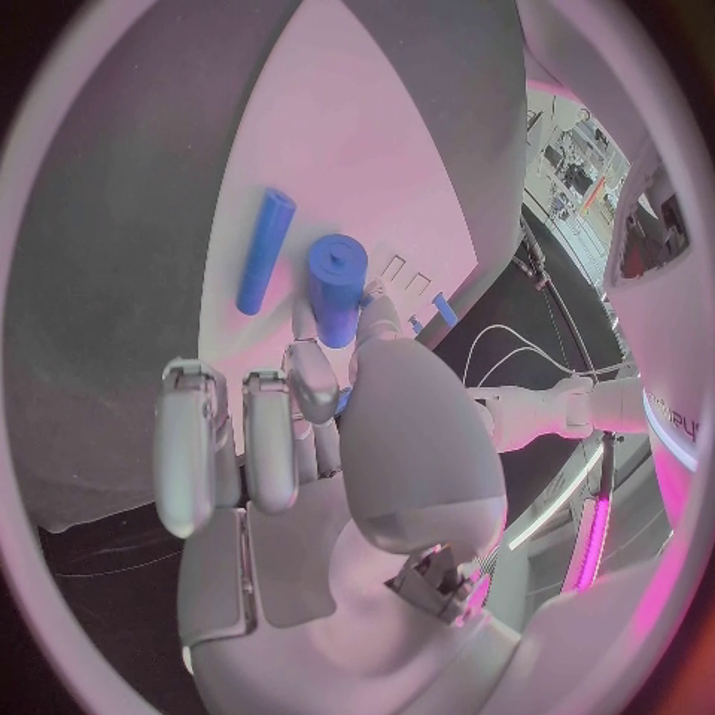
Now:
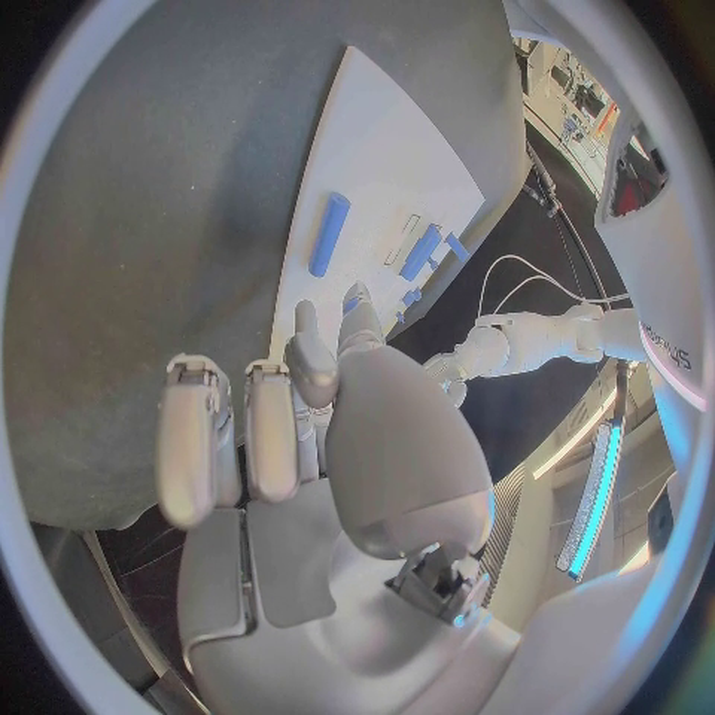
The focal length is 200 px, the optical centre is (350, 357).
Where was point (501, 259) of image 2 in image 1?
[488, 329]
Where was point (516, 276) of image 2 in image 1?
[503, 347]
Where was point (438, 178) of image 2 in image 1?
[432, 218]
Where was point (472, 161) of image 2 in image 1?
[471, 211]
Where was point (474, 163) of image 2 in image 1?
[473, 213]
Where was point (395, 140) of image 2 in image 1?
[379, 143]
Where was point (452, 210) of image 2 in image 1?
[443, 266]
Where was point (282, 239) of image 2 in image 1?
[205, 248]
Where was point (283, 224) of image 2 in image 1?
[207, 226]
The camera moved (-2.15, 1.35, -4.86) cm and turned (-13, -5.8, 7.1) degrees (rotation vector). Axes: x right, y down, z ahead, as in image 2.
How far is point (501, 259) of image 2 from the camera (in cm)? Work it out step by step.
Same point in image 1: (488, 329)
Lens distortion: too large to triangulate
Depth by eye ≈ 58.5 cm
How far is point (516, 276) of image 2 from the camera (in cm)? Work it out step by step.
Same point in image 1: (503, 347)
Lens distortion: too large to triangulate
Depth by eye ≈ 56.4 cm
